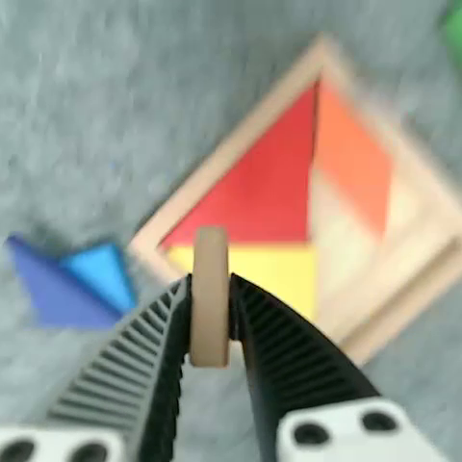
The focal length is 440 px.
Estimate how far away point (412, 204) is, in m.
0.178
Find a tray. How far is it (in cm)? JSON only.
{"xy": [421, 266], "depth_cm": 18.7}
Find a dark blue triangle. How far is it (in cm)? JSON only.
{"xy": [49, 290], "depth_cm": 19.9}
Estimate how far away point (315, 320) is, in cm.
19.8
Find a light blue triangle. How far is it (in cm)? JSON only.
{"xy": [101, 273], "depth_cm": 20.0}
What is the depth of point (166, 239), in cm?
19.0
